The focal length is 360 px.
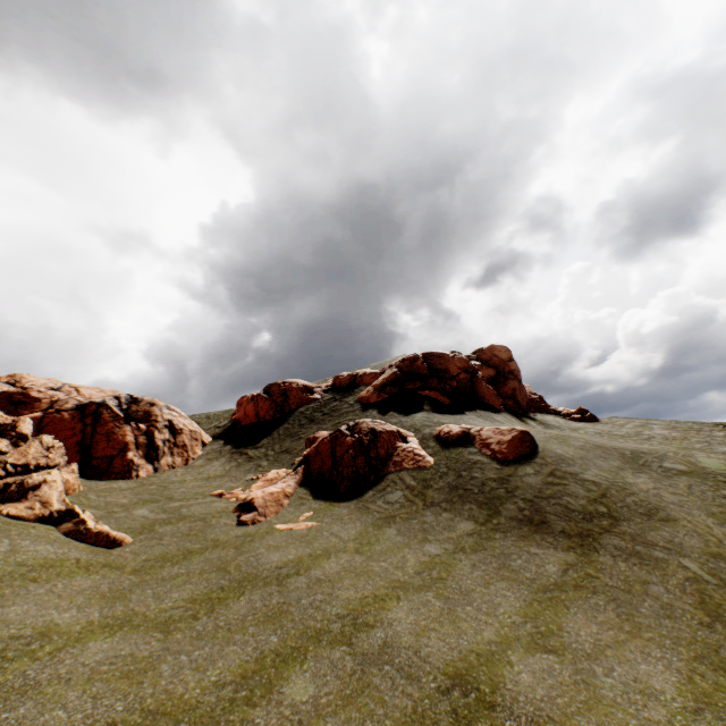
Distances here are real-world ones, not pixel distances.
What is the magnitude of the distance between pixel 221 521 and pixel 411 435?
10713 millimetres

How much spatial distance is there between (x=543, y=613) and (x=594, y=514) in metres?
5.70

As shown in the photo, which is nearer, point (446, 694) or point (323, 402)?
point (446, 694)

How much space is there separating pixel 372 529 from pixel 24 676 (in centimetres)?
994

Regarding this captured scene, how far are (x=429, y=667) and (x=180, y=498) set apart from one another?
48.6ft

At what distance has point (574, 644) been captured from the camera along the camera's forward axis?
809cm

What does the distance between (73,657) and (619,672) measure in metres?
11.0

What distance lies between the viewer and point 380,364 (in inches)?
1387

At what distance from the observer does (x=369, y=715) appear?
6.47 metres

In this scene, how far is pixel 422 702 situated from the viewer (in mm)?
6613

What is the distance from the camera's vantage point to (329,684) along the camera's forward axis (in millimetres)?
7137

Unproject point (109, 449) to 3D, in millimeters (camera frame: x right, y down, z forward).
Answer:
(-15027, 5144, 21516)

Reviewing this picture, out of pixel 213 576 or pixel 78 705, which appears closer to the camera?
pixel 78 705

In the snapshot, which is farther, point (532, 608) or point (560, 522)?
point (560, 522)

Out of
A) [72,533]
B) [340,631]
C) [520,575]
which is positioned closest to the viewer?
[340,631]

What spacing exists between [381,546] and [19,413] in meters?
23.3

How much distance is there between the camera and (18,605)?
8531 millimetres

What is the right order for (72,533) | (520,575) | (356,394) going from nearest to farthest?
(520,575), (72,533), (356,394)

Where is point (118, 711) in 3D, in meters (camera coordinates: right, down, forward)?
(-4.28, 6.11, 6.36)

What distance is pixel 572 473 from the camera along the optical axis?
15.5 meters

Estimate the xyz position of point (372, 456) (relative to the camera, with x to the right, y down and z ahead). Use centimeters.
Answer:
(51, 491, 1903)

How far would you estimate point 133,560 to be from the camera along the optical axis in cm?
1168

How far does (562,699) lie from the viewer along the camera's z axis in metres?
6.59
